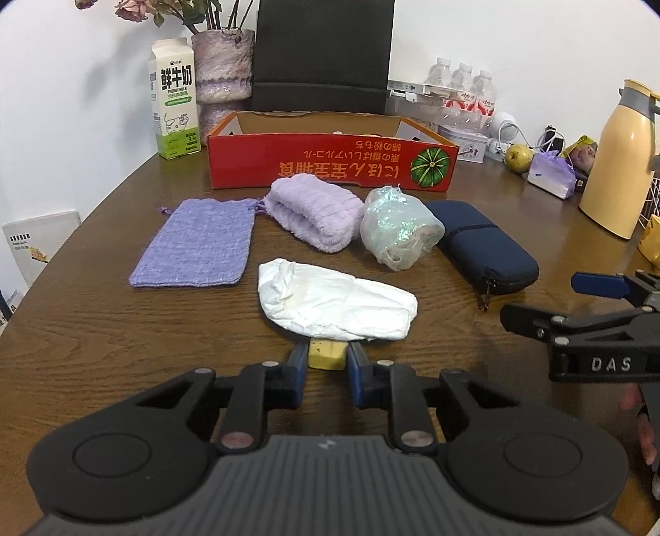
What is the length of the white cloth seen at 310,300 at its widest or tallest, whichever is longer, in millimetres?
95
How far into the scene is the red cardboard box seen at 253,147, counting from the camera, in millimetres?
331
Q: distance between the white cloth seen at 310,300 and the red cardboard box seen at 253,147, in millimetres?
234
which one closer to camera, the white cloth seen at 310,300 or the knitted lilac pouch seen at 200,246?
white cloth
